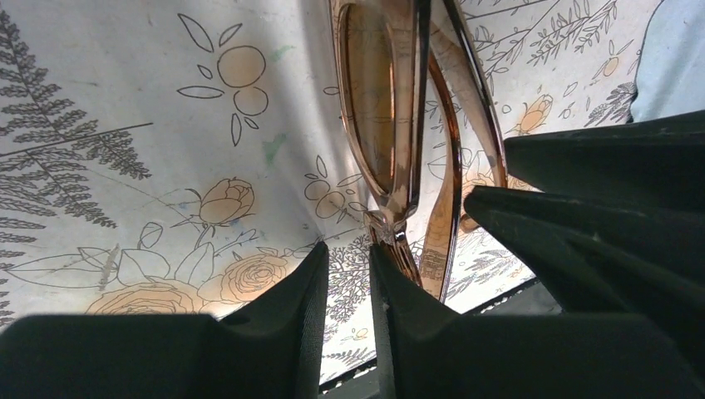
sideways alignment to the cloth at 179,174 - 1.9 in to the left
